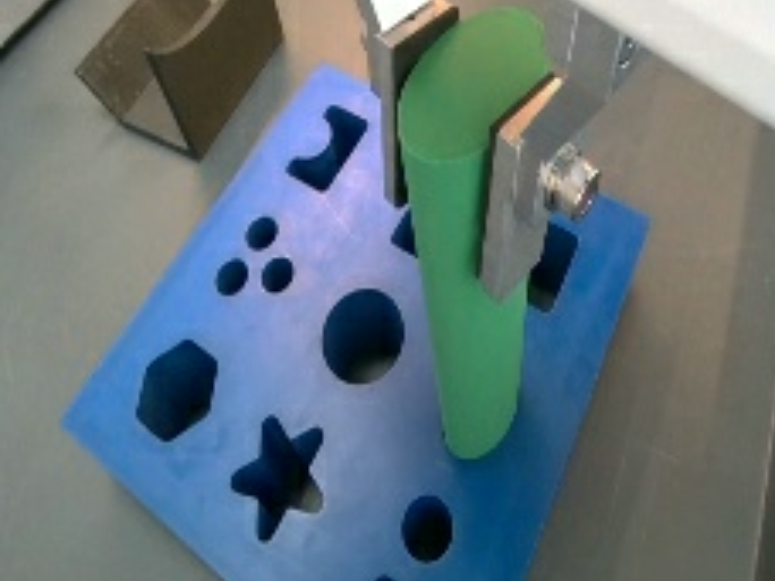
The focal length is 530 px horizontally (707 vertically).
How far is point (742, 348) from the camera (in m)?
0.310
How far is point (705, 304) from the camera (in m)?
0.323
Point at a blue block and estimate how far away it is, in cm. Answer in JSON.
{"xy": [341, 511], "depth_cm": 24.0}
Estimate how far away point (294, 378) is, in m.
0.268
